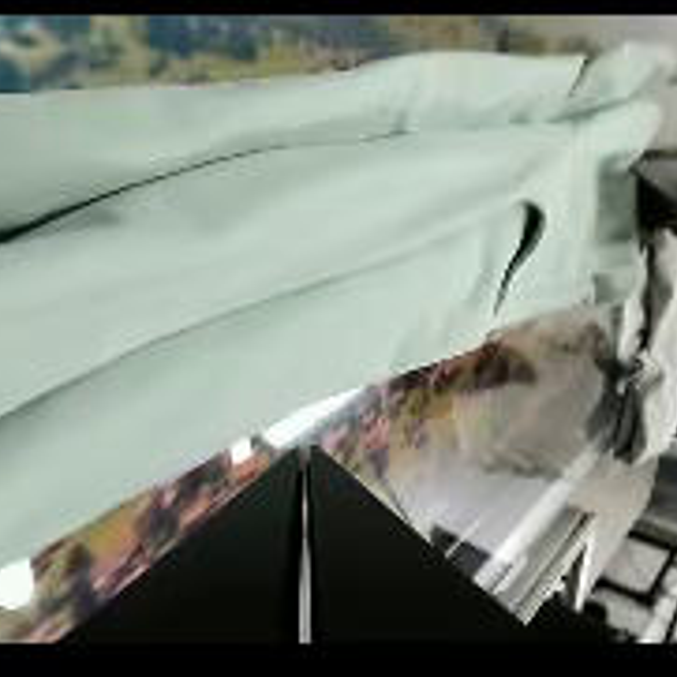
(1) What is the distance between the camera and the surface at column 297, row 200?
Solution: Around 33.5 centimeters.
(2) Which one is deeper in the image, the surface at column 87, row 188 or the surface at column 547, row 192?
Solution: The surface at column 547, row 192 is further.
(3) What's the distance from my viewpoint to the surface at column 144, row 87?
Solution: Its depth is about 28.6 centimeters.
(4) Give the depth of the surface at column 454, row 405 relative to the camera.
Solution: The camera is 60.2 centimeters from the surface at column 454, row 405.
